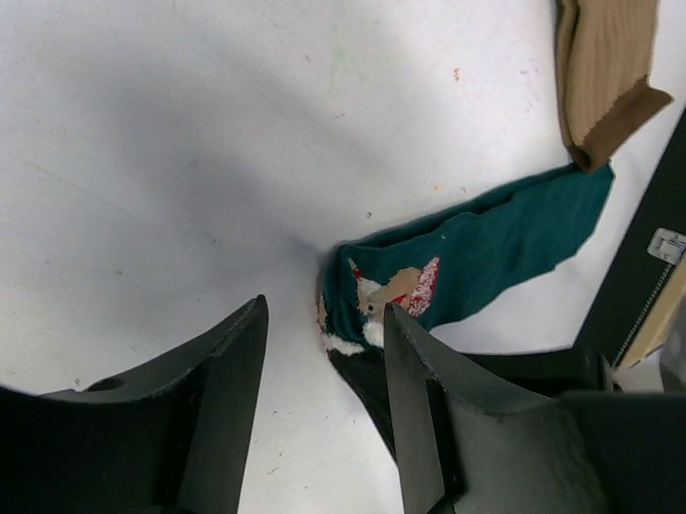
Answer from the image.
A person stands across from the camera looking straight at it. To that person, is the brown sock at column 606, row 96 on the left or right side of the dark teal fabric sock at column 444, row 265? Left
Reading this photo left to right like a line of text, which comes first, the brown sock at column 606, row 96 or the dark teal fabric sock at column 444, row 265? The dark teal fabric sock
